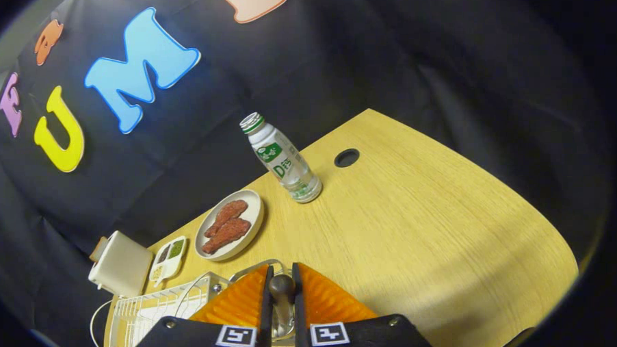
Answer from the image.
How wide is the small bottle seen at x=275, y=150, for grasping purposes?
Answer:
approx. 2.2 inches
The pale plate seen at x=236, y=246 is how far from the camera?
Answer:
approx. 14.8 inches
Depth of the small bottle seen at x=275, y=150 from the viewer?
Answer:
approx. 13.1 inches
